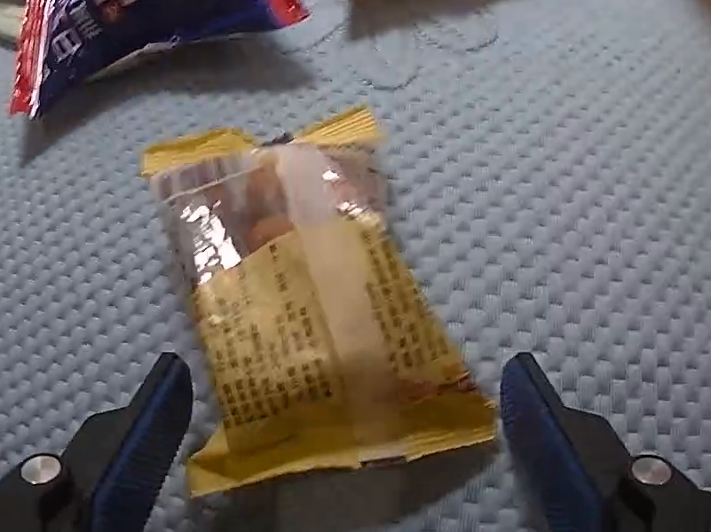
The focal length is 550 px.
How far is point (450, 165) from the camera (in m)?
0.149
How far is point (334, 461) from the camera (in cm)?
10.0
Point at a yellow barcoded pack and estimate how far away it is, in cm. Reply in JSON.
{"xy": [335, 365], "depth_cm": 9.9}
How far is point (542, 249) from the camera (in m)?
0.133
